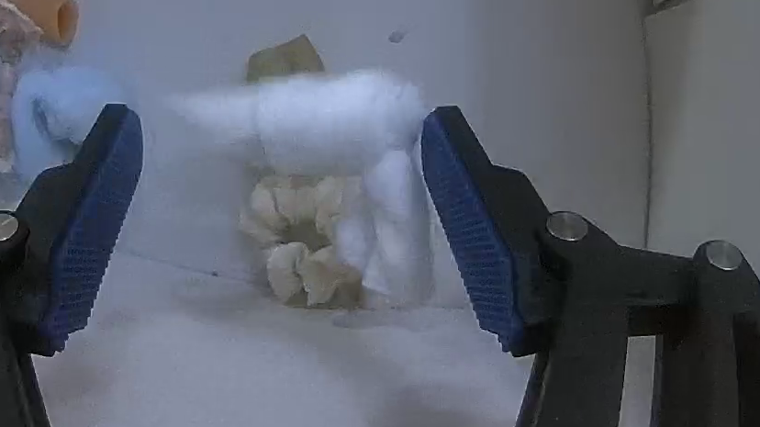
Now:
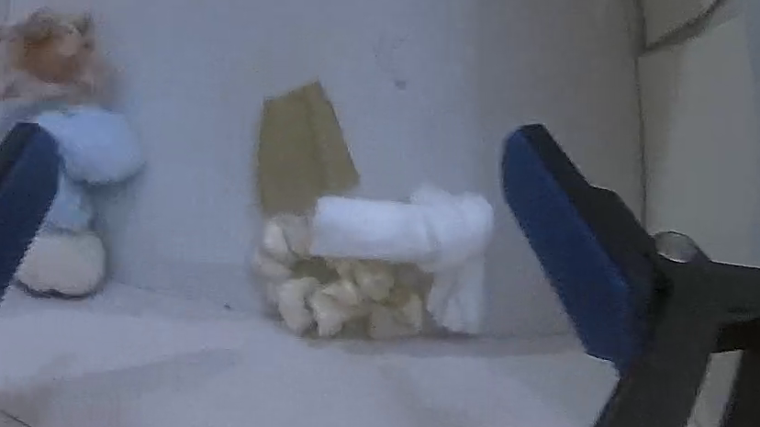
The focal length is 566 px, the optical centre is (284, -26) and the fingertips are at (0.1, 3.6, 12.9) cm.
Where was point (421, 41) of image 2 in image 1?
out of view
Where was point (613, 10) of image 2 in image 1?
out of view
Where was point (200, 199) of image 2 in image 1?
[186, 159]
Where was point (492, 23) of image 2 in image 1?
out of view
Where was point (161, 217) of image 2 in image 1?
[146, 178]
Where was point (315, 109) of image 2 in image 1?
[301, 64]
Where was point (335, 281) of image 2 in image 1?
[324, 246]
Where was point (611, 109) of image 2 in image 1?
[617, 70]
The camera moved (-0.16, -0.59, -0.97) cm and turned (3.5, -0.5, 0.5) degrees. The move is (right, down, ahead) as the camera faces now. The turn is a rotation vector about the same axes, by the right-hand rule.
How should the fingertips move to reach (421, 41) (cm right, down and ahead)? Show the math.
Same point in image 1: out of view, so can't triangulate
Depth ≈ 21.4 cm
Right of the camera = (x - centre x) × depth / focal length = (421 - 284) × 21.4 / 566 = 5.2 cm
Down from the camera = (y - centre y) × depth / focal length = (41 - (-26)) × 21.4 / 566 = 2.5 cm
From the fingertips = (right, down, depth) - fingertips = (5.2, 2.5, 21.4) - (0.1, 3.6, 12.9) = (5.1, -1.1, 8.5) cm
Is that point where the fingertips would close? no
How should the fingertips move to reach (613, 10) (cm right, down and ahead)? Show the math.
Same point in image 1: out of view, so can't triangulate
Depth ≈ 18.7 cm
Right of the camera ≈ 12.4 cm
Down from the camera ≈ 1.4 cm
From the fingertips = (right, down, depth) - fingertips = (12.4, 1.4, 18.7) - (0.1, 3.6, 12.9) = (12.3, -2.2, 5.8) cm
Is that point where the fingertips would close? no
